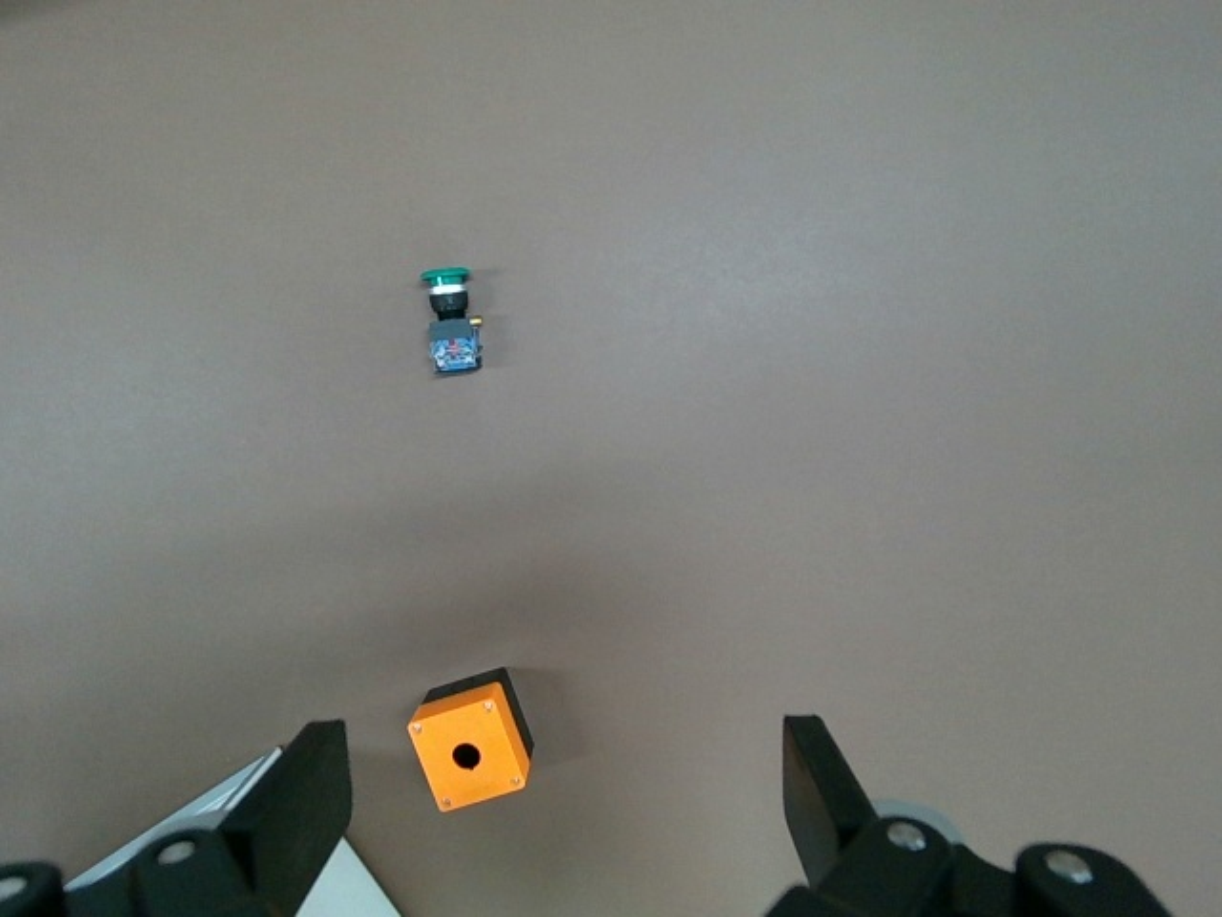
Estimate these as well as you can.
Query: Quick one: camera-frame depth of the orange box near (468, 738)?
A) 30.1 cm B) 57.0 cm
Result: B) 57.0 cm
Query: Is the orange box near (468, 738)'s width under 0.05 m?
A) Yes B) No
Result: B) No
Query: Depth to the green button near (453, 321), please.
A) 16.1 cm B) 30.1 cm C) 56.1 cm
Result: C) 56.1 cm
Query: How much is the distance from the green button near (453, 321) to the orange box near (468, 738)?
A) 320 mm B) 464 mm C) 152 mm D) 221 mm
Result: A) 320 mm
